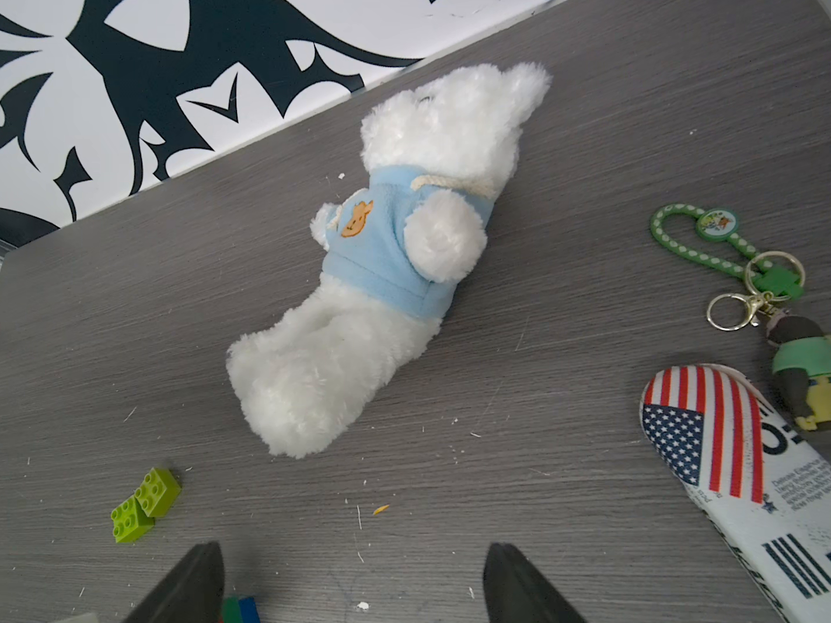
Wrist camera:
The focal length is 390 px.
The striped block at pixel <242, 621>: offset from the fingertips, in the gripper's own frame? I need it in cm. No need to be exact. 10 to the left, 24 down and 12 forward
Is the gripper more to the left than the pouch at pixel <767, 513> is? Yes.
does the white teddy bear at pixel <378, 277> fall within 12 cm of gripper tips No.
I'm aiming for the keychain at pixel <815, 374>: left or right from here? right
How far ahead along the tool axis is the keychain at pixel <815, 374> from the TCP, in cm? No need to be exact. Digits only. 12
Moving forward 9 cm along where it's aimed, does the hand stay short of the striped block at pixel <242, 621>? Yes.
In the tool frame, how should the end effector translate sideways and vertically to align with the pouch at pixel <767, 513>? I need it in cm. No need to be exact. 20 to the right and 7 down
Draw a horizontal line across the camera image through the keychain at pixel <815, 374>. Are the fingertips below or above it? Below.
